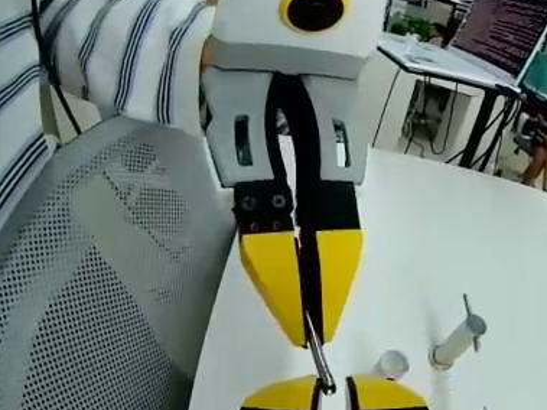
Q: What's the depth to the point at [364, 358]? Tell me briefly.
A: Approximately 224 millimetres.
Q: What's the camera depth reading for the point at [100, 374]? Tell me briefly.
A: 171 millimetres from the camera.
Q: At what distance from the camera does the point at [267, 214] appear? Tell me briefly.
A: About 118 millimetres.
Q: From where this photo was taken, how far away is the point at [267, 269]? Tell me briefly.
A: Approximately 112 millimetres.
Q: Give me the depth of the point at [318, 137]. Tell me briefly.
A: That's 137 millimetres.
